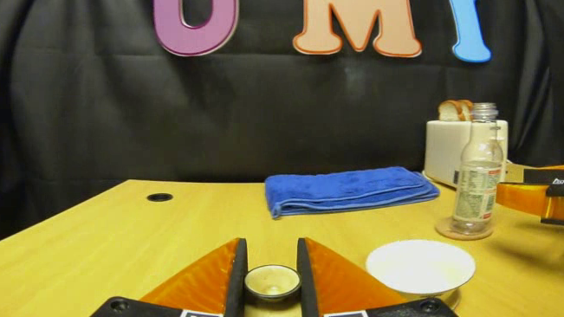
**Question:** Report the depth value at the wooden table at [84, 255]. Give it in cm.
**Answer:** 25.3 centimetres

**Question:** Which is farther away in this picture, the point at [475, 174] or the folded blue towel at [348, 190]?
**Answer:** The folded blue towel at [348, 190]

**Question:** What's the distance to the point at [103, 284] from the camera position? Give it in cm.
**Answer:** 20.8 centimetres

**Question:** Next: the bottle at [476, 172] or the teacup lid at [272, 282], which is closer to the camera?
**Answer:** The teacup lid

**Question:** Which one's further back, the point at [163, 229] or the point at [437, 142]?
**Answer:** The point at [437, 142]

